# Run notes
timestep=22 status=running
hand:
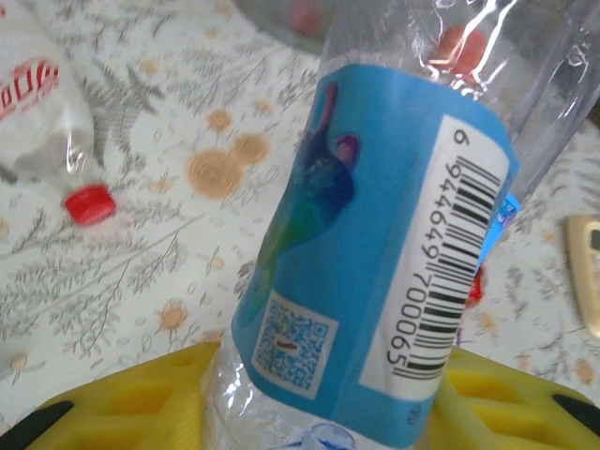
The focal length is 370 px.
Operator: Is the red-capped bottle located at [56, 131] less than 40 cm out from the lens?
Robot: yes
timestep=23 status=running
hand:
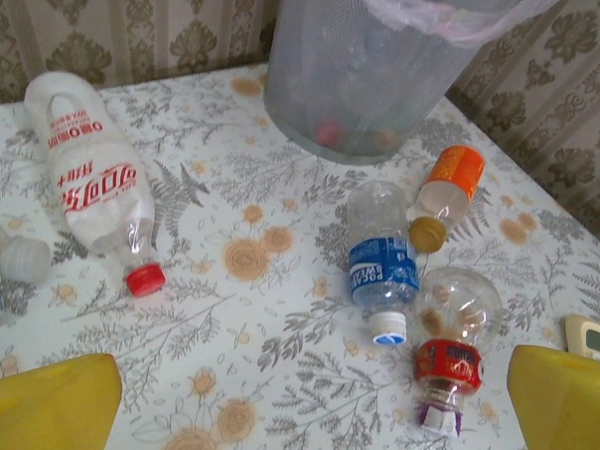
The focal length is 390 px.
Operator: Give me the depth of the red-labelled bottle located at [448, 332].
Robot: Roughly 35.1 cm from the viewpoint.
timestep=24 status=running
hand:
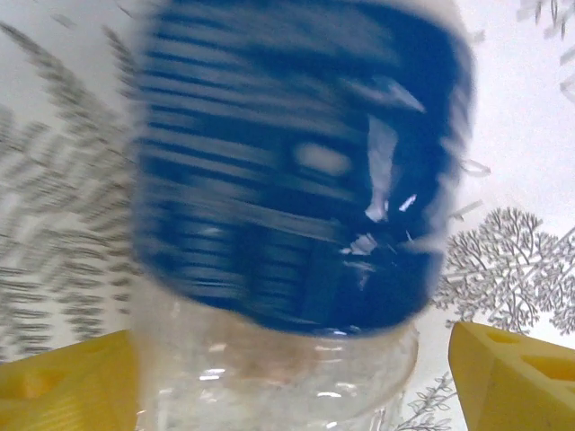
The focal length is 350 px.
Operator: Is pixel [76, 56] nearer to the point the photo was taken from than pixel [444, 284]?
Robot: yes
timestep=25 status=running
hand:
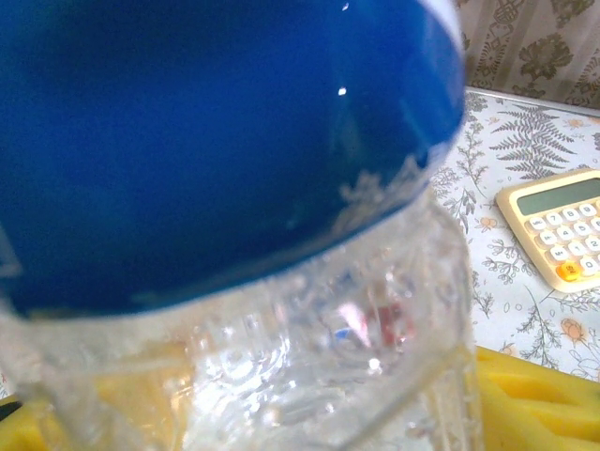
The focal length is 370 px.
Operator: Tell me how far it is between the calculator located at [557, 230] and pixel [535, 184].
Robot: Best guess: 6.2 cm.
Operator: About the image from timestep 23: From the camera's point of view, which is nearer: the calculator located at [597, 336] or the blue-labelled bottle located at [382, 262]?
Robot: Should be the blue-labelled bottle.
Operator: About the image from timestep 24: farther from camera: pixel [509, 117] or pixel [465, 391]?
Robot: Pixel [509, 117] is the more distant one.
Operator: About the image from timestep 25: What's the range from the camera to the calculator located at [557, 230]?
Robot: Depth: 37.4 cm.
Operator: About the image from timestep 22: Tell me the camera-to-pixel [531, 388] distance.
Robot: The depth is 6.6 cm.
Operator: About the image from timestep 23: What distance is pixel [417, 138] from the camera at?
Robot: Estimated at 57.3 cm.
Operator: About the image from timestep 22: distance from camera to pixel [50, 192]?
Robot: Maybe 26.2 cm.
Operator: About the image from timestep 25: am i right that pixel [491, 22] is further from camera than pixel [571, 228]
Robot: yes
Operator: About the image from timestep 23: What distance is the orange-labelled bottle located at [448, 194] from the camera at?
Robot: Maybe 44.5 cm.
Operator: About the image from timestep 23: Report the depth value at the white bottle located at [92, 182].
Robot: Around 32.9 cm.
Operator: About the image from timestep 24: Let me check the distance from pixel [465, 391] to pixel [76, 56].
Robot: Approximately 13.5 cm.
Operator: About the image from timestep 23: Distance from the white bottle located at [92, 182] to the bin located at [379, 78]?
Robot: 28.5 cm or so.
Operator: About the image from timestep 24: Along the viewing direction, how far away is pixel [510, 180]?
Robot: 11.4 cm.
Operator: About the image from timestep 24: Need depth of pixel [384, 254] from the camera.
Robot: The depth is 10.9 cm.
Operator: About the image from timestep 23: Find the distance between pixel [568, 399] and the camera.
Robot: It's 7.2 cm away.
